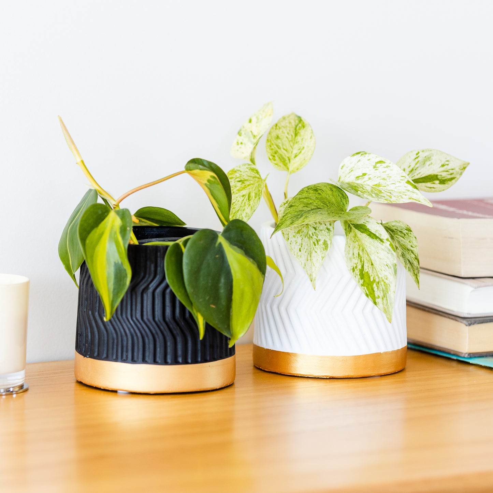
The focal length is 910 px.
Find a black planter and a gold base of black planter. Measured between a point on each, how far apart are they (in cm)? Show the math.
Black planter: at (148, 331), depth ~ 70.5 cm
Gold base of black planter: at (154, 376), depth ~ 70.8 cm
Gap in the image plane ~ 3.5 cm
Depth gap = 70.8 - 70.5 = 0.3 cm
Total distance = sqrt(gap in the image plane**2 + depth gap**2) = sqrt(3.5**2 + 0.3**2) = 3.5 cm
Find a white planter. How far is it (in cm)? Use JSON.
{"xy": [324, 319], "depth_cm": 77.1}
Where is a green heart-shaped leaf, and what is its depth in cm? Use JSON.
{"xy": [225, 276], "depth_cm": 66.2}
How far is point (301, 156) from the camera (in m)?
0.839
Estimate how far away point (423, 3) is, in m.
0.988
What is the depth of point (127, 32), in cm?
83.5
